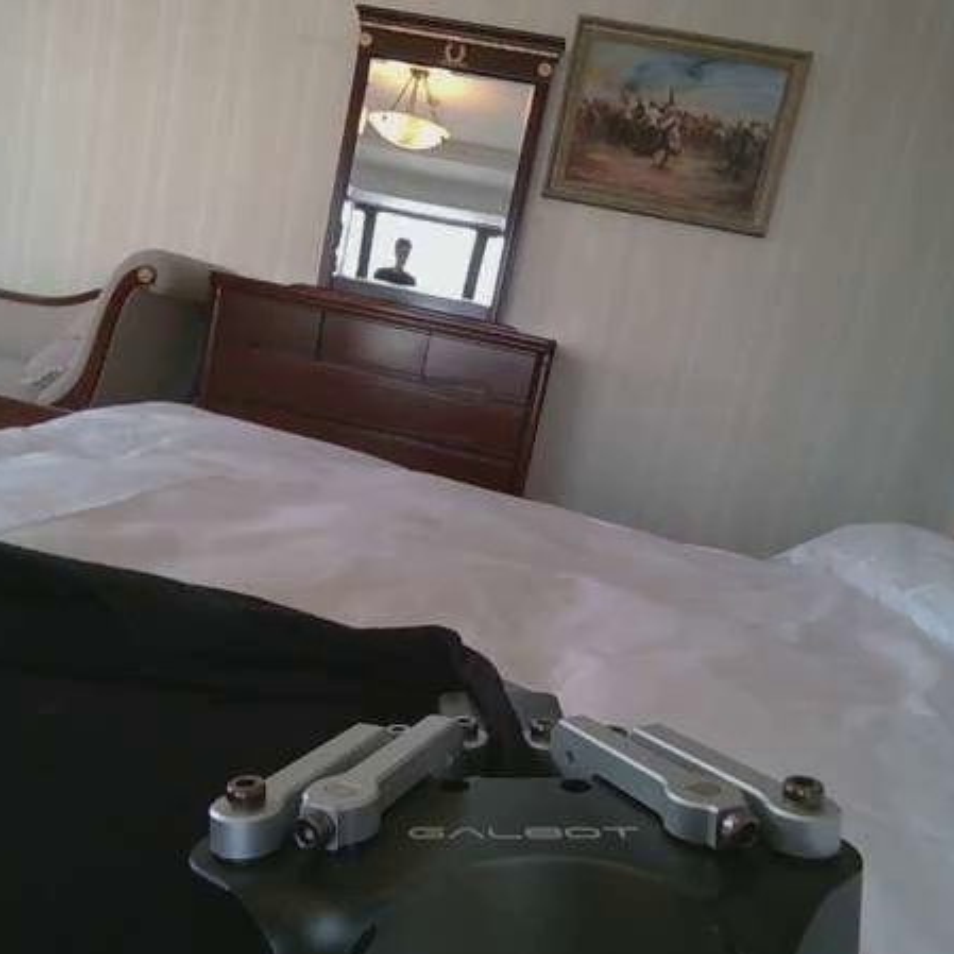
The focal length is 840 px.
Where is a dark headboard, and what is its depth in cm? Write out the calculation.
Position in the image: (428, 392)
Edge pixels: (209, 342), (538, 416)
Span in the image = √((538 − 209)² + (416 − 342)²) = 337 px
Physical span ≈ 111.6 cm
Distance = focal length × physical span ÷ span in the image = 840 × 111.6 ÷ 337 = 278.2 cm
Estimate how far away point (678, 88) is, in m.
2.84
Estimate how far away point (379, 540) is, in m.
0.75
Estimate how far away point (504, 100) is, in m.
2.90
